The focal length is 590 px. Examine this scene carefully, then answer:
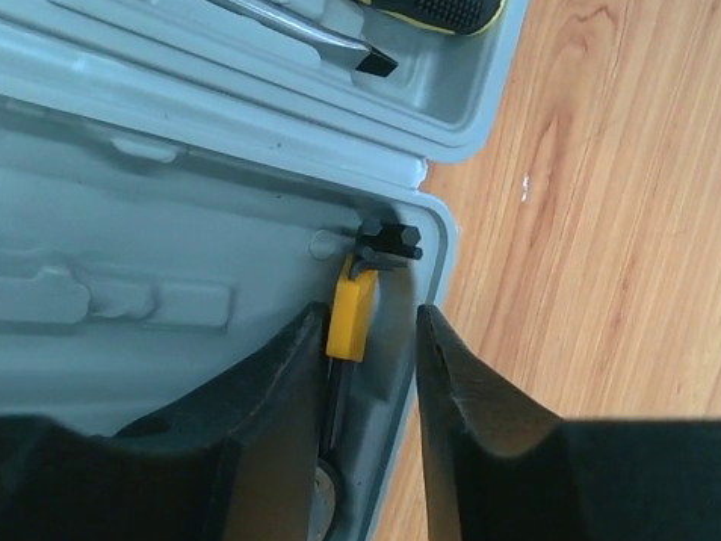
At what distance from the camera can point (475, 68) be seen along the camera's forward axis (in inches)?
5.67

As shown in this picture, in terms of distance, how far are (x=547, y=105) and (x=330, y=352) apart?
0.382 ft

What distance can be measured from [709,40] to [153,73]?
0.810 ft

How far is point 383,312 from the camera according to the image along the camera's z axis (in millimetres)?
157

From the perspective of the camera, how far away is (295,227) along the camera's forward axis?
145 mm

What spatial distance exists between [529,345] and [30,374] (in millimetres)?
169

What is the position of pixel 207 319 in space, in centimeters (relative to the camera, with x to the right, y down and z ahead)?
(-3.5, 1.1, 13.7)

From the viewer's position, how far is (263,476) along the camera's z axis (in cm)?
7.7

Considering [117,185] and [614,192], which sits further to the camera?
[614,192]

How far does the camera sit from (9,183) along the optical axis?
10.9cm

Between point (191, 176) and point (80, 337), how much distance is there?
3.9 cm

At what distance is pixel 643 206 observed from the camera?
0.247m

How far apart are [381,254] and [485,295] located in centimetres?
7.2

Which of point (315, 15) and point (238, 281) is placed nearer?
point (315, 15)

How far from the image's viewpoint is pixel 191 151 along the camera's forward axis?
0.111m

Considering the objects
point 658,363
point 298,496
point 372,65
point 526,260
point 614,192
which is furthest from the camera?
point 658,363

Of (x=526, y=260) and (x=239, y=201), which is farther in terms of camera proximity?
(x=526, y=260)

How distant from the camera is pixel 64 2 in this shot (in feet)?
0.294

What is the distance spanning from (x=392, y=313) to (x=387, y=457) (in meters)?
0.040

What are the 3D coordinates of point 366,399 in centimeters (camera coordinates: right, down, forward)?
(0.2, 3.4, 16.0)

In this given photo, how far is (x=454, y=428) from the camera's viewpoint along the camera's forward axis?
7.4cm

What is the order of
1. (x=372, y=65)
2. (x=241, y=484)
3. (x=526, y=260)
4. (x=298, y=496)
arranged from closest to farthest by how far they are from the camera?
1. (x=241, y=484)
2. (x=298, y=496)
3. (x=372, y=65)
4. (x=526, y=260)

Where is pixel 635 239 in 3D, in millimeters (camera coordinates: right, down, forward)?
(121, -14, 251)
